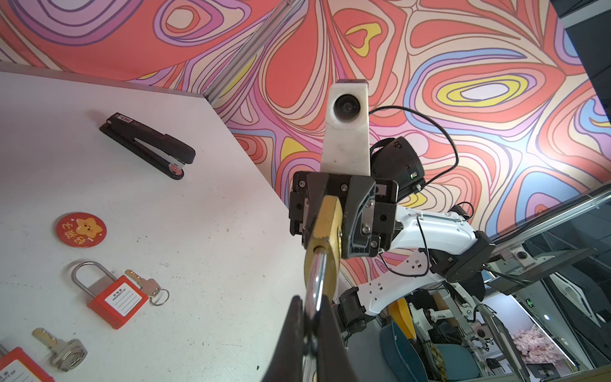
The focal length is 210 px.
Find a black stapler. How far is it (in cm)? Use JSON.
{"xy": [158, 147], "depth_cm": 42.1}
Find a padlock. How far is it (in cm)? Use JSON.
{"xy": [122, 299], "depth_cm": 27.1}
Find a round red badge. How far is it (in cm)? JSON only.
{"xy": [81, 228], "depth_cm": 28.7}
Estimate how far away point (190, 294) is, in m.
0.361
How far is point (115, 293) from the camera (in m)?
0.270
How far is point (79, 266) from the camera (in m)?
0.263
